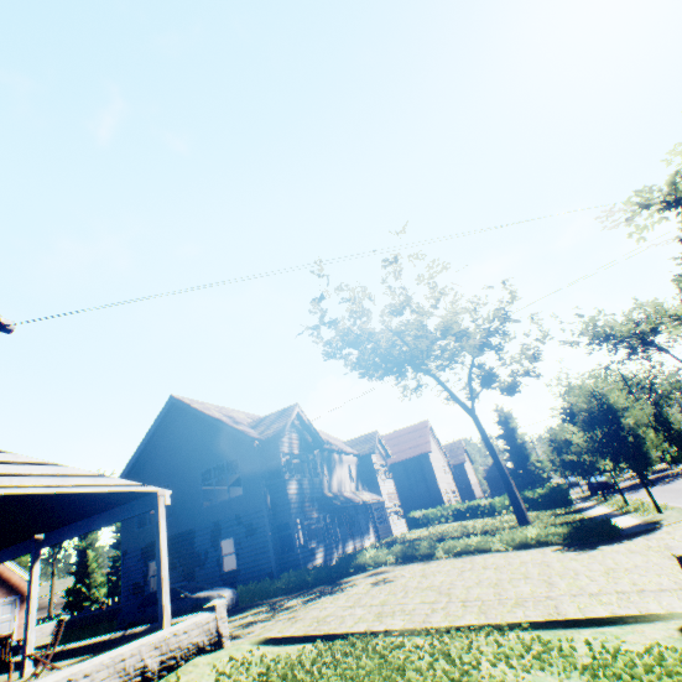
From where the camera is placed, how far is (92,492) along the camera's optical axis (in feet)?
29.9

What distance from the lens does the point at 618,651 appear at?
6.45 metres

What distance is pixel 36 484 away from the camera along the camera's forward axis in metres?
8.07

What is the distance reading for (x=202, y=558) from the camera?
20949mm

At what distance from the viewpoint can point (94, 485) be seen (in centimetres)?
916

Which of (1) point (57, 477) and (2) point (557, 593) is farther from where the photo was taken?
(2) point (557, 593)

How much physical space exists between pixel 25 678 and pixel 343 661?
29.4 feet

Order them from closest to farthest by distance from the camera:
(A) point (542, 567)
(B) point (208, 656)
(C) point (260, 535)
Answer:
(B) point (208, 656)
(A) point (542, 567)
(C) point (260, 535)

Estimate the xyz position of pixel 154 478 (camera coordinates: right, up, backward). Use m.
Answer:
(-11.33, -8.34, -23.91)

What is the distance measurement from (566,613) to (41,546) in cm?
1431

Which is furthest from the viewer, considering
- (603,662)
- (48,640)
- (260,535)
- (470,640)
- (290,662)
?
(48,640)

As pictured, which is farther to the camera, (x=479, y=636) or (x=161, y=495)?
(x=161, y=495)

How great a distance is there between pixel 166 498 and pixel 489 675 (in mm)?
8451

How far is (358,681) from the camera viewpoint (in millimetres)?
6927

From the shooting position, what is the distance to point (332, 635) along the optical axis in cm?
978

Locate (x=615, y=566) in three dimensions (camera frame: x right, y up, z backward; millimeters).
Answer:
(7646, -6296, -11312)

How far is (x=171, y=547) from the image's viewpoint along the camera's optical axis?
21.9 metres

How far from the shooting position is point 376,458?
118 feet

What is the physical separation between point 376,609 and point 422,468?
36.0 metres

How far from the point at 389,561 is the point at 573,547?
7.85 m

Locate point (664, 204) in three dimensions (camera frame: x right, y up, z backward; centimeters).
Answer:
(541, 228, -671)

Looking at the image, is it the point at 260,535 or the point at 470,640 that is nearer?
the point at 470,640

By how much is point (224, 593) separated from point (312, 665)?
9.89 meters
